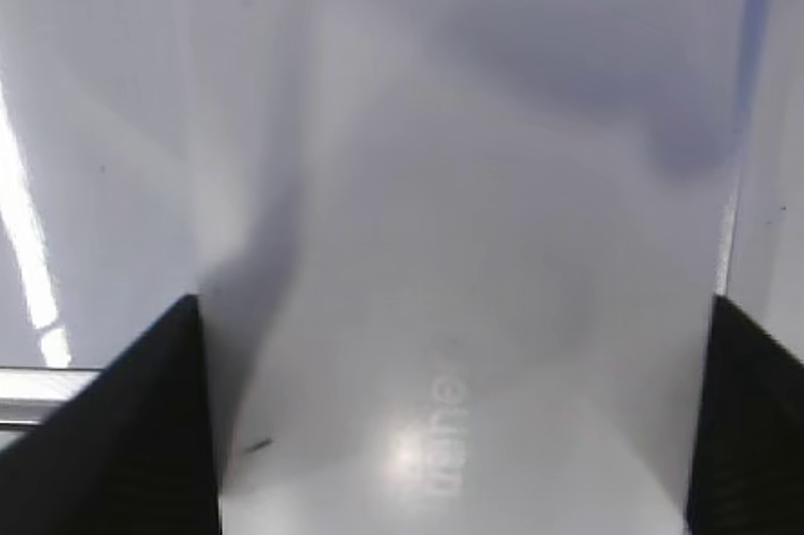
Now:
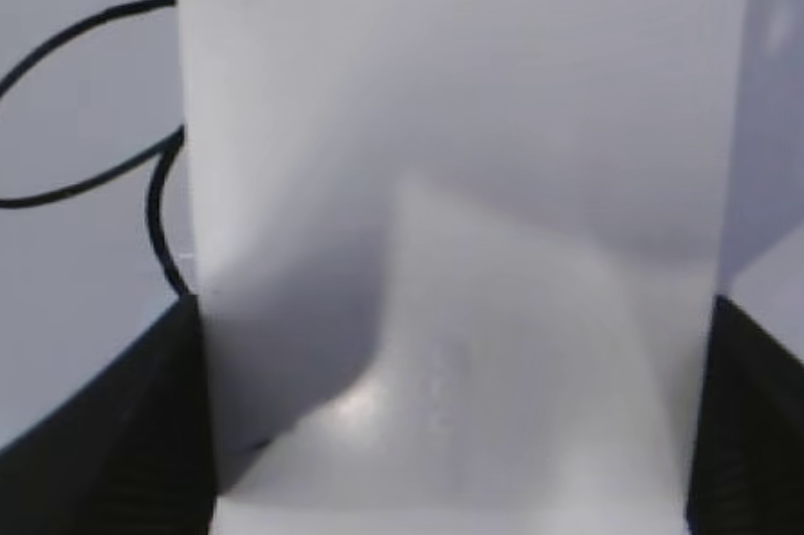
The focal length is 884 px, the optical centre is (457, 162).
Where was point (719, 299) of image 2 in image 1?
on the gripper
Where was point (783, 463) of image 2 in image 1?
on the gripper
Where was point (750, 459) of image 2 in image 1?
on the gripper
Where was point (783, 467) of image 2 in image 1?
on the gripper
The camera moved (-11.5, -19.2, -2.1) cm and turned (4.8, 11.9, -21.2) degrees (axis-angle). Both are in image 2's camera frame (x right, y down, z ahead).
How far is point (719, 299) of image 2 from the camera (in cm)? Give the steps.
Same point in image 1: it moves with the camera, so can't triangulate
Estimated depth ≈ 11.3 cm
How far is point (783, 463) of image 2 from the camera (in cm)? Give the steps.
Same point in image 1: it moves with the camera, so can't triangulate
Estimated depth ≈ 8.4 cm
